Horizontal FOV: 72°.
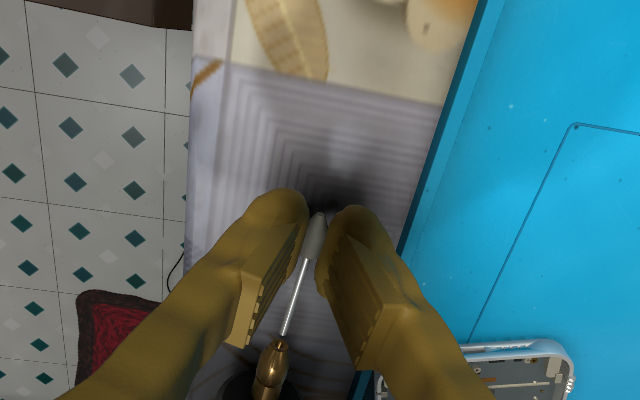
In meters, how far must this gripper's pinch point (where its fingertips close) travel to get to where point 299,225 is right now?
0.016

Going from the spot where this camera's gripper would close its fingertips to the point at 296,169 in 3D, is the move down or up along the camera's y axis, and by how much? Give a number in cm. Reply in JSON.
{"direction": "up", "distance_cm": 2.1}

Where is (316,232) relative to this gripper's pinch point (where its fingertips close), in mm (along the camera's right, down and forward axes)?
(1, -2, -9)

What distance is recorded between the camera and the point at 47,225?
964mm

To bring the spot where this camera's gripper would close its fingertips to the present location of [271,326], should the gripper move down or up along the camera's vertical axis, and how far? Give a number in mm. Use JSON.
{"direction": "down", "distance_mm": 37}

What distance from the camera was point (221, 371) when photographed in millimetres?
178

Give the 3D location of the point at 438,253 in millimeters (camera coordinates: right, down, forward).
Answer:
(41, 18, 151)

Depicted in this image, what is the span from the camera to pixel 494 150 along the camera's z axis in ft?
0.441

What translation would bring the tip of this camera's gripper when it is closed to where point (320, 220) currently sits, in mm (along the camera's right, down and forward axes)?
(3, -5, -9)

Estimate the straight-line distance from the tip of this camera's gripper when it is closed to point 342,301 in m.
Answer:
0.026

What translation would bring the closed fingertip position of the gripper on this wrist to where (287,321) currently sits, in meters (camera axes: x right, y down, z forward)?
(-0.008, 0.029, 0.009)

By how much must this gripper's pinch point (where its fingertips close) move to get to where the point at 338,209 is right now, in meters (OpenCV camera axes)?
(0.009, -0.008, 0.011)

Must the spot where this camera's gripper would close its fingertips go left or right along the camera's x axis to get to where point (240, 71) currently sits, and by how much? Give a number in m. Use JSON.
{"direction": "left", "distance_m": 0.020}

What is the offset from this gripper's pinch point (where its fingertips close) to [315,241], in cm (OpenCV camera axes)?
(0.1, 0.1, -0.8)

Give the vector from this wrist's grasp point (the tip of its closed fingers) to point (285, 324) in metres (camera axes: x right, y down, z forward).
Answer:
(-0.009, 0.030, 0.010)

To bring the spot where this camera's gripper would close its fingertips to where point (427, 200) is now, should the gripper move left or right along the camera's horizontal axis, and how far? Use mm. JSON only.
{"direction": "right", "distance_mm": 36}

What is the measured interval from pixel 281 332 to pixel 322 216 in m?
0.047

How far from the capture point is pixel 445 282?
6.16 inches
